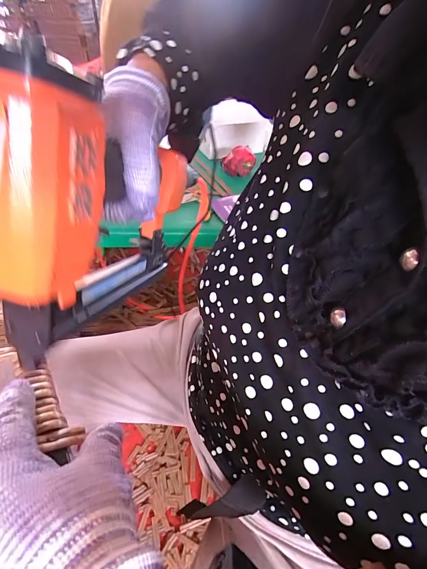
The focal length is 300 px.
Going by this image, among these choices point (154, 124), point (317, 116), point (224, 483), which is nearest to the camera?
point (317, 116)

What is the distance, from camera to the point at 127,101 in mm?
191

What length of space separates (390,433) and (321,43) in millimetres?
221

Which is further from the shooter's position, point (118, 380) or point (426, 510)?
point (118, 380)

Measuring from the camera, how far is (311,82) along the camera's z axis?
19.0 cm

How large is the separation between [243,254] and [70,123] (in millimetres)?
129

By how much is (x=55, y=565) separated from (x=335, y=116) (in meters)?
0.24

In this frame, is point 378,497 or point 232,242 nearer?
point 378,497

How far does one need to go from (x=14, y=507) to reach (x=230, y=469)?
0.22 meters

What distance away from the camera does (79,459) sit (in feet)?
0.51

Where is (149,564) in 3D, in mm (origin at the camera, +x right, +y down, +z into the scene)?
(-25, 108, 117)

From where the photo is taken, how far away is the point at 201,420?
326 mm

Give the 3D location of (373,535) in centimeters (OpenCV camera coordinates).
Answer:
(8.1, 12.7, 15.2)

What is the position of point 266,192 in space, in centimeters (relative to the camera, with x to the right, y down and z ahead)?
(3.7, -6.3, 20.8)

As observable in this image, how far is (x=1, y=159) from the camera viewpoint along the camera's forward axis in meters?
0.12

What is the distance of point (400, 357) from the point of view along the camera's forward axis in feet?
0.41

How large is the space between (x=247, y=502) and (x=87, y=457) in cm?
19.2

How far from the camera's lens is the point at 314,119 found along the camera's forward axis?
175 millimetres

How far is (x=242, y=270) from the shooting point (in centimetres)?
21.1

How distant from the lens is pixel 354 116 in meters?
0.16

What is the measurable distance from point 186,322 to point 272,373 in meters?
0.29

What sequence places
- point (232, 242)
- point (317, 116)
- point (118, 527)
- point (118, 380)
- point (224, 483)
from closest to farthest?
point (118, 527) → point (317, 116) → point (232, 242) → point (224, 483) → point (118, 380)

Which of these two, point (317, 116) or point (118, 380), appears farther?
point (118, 380)
